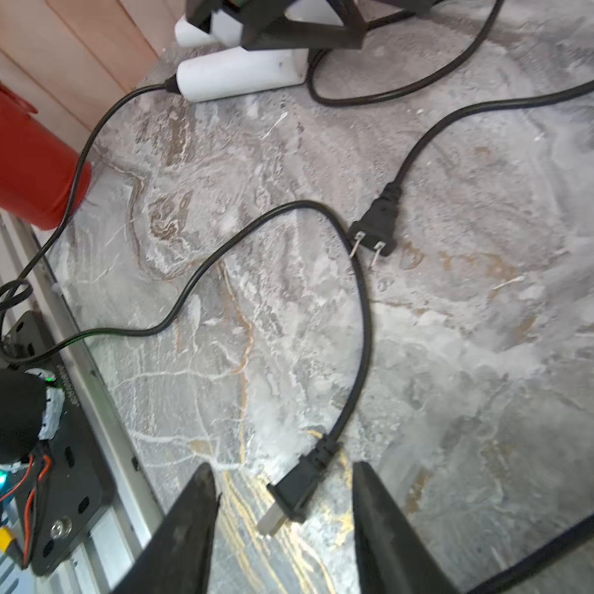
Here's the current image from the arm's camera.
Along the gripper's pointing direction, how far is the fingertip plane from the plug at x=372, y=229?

0.120m.

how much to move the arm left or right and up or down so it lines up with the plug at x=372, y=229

0.047m right and 0.034m up.

